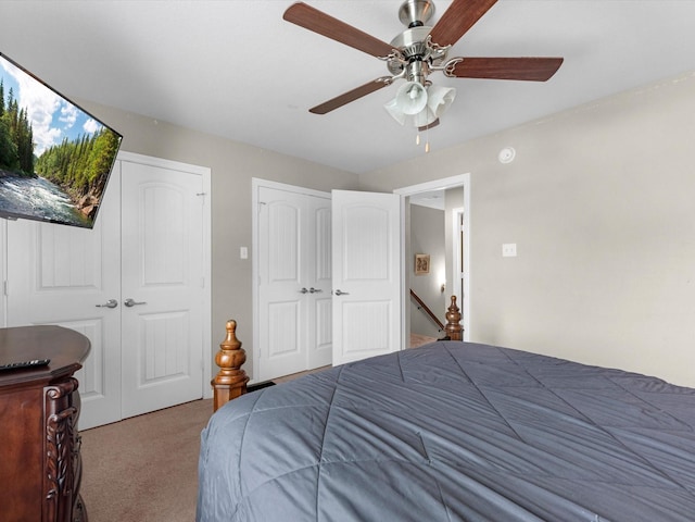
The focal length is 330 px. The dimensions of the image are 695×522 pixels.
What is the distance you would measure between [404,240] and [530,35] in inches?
89.5

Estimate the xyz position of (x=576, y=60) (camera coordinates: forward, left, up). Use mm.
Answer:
(1869, -1309, 1147)

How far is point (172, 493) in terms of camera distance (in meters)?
1.66

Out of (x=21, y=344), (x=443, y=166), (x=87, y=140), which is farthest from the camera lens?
(x=443, y=166)

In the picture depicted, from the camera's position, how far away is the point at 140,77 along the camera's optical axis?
2.00m

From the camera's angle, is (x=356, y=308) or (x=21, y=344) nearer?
(x=21, y=344)

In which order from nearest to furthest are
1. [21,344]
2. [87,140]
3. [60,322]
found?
1. [21,344]
2. [87,140]
3. [60,322]

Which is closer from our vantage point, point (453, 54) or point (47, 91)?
point (47, 91)

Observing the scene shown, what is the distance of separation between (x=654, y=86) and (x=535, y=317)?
5.61ft

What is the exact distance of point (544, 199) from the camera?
2.57 meters

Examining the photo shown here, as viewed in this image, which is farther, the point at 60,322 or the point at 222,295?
the point at 222,295

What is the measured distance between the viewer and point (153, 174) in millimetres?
2582

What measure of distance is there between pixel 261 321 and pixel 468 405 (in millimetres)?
2495

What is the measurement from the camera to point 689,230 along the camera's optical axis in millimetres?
1992

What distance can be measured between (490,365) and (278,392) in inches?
35.0

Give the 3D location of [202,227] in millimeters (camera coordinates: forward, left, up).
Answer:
(2818, 1251, 286)

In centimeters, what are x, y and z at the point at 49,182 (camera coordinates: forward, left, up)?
(151, 138, 36)

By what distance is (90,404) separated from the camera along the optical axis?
2281mm

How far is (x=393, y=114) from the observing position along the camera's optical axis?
61.2 inches

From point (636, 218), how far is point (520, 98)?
1.12 meters

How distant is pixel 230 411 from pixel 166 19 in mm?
1744

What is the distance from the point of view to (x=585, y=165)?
2.38 meters

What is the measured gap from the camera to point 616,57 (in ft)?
6.06
